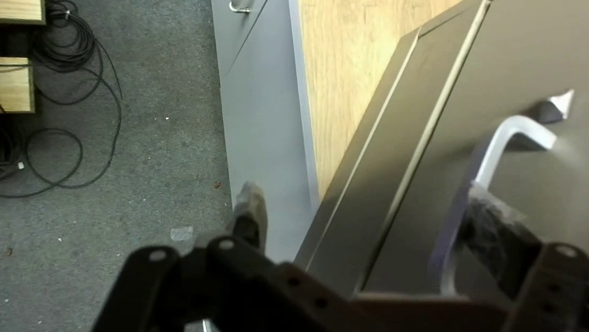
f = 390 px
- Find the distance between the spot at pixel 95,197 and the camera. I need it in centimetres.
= 107.8
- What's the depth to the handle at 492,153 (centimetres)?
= 16.8
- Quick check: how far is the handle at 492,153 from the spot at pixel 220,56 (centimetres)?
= 93.3
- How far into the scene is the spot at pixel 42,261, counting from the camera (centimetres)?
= 103.1
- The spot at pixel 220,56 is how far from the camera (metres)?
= 1.014
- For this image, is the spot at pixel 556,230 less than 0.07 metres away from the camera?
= no
